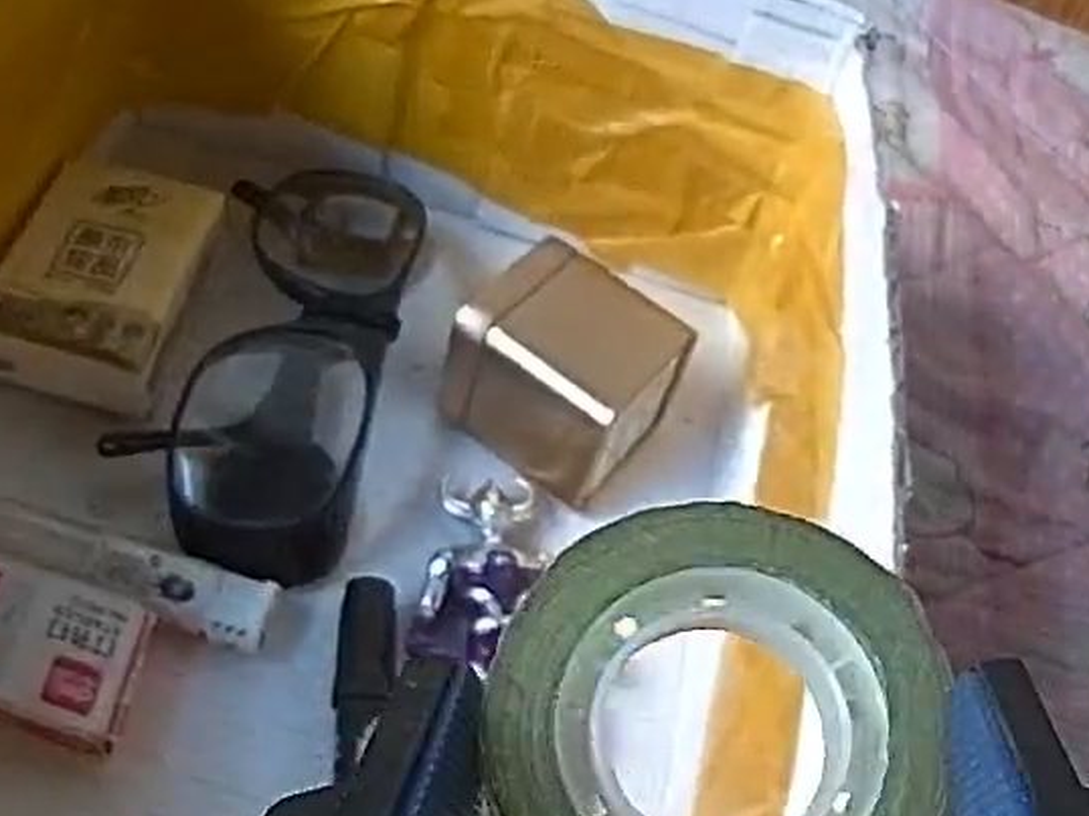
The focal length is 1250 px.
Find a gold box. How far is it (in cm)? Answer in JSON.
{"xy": [561, 363], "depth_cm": 32.1}
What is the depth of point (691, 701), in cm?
31.7
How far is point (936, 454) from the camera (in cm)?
40.8
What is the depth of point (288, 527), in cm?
29.6
